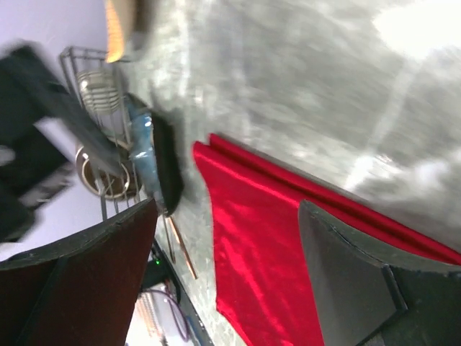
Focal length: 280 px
What's the distance between the gripper's fingertips and the cloth near (x=264, y=297) (centimeters)? 16.2 centimeters
